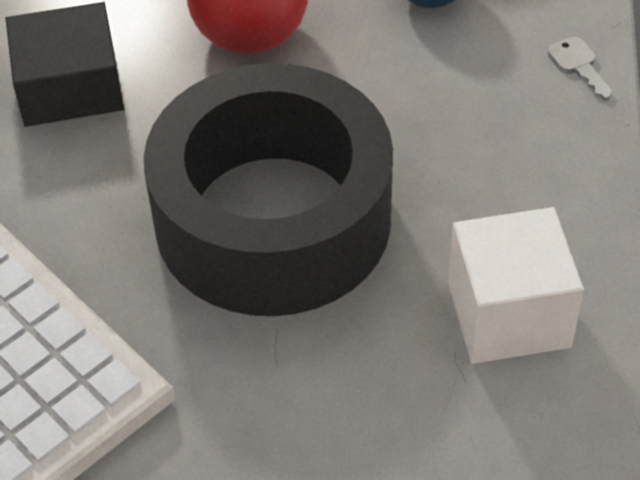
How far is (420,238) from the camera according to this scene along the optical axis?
2.215 ft

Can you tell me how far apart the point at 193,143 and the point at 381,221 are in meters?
0.094

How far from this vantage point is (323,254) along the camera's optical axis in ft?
2.042

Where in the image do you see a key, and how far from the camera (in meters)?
[578, 63], 0.737 meters

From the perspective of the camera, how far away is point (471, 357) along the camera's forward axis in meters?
0.629

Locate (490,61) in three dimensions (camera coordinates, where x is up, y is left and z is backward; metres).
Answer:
(0.092, -0.088, -0.745)

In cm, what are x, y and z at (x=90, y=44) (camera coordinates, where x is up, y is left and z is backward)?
(9.7, 11.4, -71.2)

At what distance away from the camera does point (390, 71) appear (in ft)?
2.434

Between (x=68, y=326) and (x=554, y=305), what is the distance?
0.210 metres

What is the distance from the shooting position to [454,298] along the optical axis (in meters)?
0.648

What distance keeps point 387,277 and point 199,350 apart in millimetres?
93

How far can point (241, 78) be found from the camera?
2.213ft

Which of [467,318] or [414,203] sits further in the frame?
[414,203]

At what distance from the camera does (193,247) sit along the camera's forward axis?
626 mm

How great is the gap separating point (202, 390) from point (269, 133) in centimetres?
13.7

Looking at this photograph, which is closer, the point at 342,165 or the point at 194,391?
the point at 194,391

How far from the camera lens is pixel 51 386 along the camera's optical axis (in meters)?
0.609

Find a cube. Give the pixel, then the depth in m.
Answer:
(514, 285), 0.602 m

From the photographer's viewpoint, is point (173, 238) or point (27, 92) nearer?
point (173, 238)
